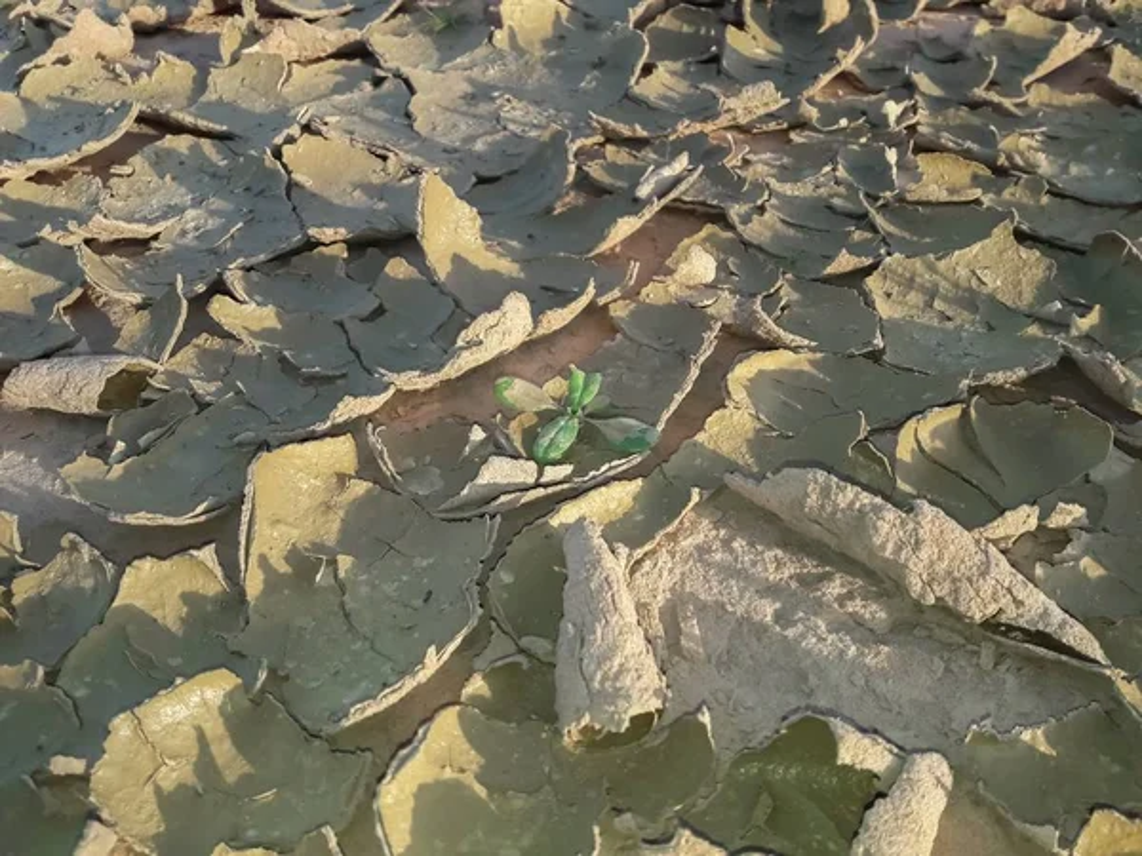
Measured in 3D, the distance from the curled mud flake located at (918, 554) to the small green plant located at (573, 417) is 10 cm.
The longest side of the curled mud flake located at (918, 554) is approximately 10 cm.
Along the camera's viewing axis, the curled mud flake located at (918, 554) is 40 cm out.
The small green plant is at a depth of 45 cm.
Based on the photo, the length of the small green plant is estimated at 5 cm.
